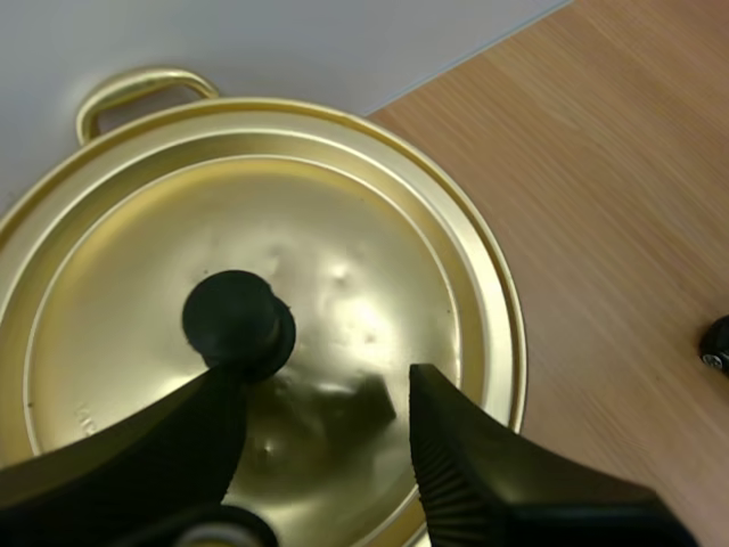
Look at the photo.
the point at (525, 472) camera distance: 62 millimetres
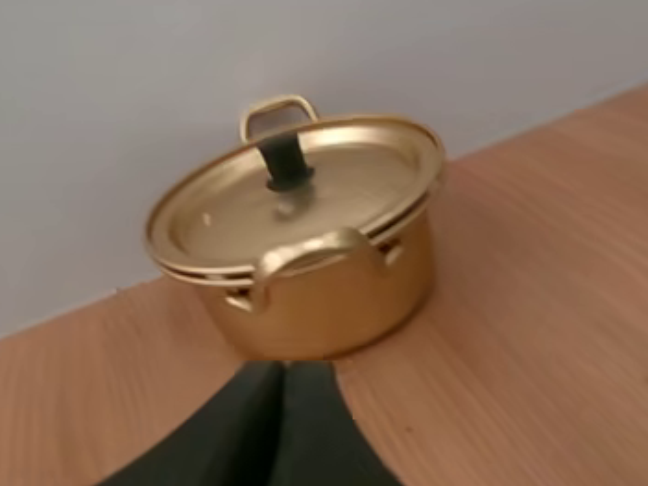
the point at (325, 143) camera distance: 448 millimetres
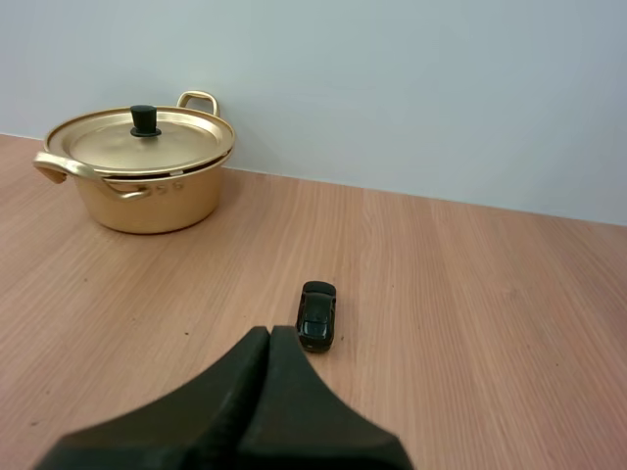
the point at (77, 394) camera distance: 224 millimetres
